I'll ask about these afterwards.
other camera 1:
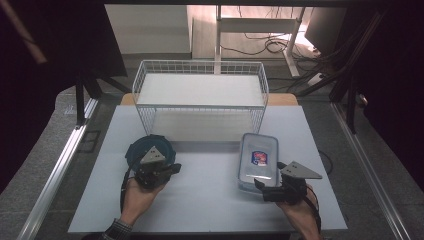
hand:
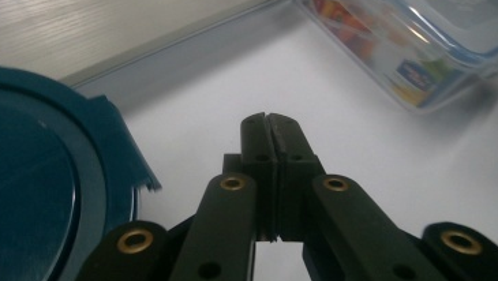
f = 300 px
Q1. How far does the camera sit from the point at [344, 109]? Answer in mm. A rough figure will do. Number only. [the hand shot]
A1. 251

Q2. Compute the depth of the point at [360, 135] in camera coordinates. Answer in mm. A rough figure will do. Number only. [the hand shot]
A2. 238

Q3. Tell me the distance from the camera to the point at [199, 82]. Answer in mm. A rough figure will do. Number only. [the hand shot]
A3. 240

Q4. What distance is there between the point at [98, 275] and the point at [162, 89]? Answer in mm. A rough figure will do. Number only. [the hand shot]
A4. 192

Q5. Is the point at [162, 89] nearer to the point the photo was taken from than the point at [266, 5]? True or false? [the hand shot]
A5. true

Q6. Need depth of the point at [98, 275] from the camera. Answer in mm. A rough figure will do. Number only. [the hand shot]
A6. 52

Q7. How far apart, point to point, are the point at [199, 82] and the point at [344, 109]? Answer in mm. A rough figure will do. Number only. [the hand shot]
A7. 123

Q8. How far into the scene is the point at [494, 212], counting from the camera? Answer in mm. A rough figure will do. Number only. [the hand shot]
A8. 220

